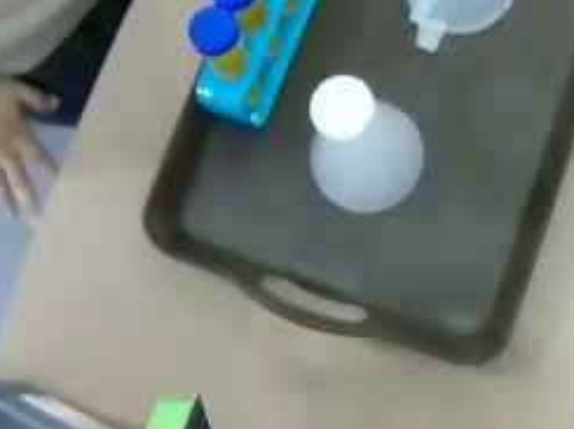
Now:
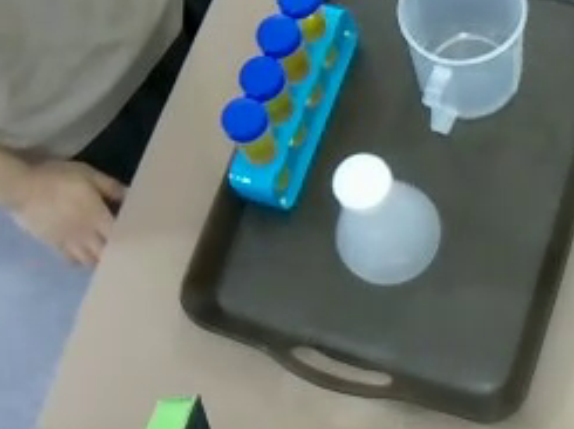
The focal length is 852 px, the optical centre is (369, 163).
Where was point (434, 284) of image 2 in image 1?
[415, 213]
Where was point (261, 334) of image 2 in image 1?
[228, 262]
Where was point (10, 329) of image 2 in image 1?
out of view
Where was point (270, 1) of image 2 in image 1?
out of view
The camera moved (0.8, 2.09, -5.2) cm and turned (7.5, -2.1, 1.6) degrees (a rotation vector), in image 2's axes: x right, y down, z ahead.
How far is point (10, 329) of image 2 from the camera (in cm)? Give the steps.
Match in image 1: out of view, so can't triangulate
Depth ≈ 172.5 cm
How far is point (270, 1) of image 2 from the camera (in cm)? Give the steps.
Match in image 1: out of view, so can't triangulate
Depth ≈ 79.1 cm
